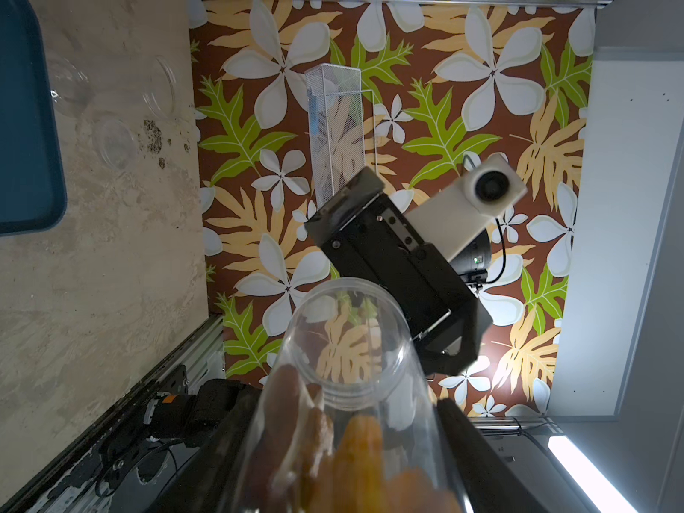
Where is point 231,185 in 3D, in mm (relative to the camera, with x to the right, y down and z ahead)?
(-280, -169, 730)

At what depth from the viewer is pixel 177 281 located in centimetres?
57.6

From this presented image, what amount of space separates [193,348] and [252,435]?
655mm

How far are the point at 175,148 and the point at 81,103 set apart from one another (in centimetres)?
20.6

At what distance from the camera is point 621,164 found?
2.388 ft

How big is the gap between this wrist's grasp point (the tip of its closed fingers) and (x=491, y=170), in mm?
177

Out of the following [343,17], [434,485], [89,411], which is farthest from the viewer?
[343,17]

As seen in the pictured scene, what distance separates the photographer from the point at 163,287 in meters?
0.529

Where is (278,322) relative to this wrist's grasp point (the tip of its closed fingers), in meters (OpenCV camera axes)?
(-0.173, 0.120, 0.691)

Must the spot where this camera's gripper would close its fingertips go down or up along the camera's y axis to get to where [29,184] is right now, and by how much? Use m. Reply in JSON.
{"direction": "up", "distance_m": 0.118}

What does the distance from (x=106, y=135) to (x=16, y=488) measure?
386mm

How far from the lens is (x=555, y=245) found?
2.446ft

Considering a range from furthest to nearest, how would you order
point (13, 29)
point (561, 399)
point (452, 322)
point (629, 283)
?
point (561, 399) > point (629, 283) > point (13, 29) > point (452, 322)

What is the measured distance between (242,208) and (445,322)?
2.121 feet

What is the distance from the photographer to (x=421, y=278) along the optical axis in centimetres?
21.7

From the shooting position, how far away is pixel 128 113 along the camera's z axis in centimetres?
43.3

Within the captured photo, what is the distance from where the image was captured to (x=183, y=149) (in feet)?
1.918

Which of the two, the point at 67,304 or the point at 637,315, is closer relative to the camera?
the point at 67,304

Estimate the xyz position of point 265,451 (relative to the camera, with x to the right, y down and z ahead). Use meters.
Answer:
(-0.017, 0.041, 0.065)

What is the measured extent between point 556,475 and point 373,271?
0.832m

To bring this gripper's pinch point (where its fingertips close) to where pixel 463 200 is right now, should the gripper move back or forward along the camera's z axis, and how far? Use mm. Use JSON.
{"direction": "forward", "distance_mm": 115}

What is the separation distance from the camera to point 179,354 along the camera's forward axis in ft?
1.911

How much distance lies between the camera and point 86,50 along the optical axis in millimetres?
359

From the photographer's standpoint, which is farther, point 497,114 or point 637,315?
point 637,315

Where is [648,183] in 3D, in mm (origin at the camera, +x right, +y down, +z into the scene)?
(807, -181, 741)

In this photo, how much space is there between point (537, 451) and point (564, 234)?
538 millimetres

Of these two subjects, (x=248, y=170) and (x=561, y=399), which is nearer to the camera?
(x=248, y=170)
